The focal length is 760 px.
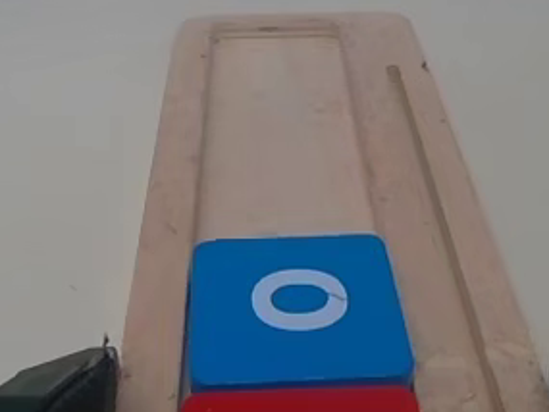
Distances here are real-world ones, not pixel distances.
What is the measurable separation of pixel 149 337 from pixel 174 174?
0.04m

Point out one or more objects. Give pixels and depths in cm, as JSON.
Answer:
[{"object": "wooden tray", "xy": [278, 129], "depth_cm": 16.8}]

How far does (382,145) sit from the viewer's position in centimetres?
15.9

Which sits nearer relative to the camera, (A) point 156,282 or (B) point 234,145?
(A) point 156,282

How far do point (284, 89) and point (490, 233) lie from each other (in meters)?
0.07

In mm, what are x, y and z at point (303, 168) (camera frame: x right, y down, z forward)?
(6, -7, 157)

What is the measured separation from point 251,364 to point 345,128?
78mm

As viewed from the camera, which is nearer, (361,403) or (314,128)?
(361,403)

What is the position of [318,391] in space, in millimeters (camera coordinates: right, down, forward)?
(6, 25, 99)

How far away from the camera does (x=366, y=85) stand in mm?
180

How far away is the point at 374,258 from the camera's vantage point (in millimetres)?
121

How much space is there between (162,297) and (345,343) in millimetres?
32

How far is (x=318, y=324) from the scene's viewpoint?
0.359 ft

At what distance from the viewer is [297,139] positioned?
166mm

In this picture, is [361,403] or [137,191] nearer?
[361,403]

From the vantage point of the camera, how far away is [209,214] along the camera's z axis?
0.470ft

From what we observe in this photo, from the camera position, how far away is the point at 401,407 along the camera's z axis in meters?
0.10

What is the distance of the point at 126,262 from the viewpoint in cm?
13.9
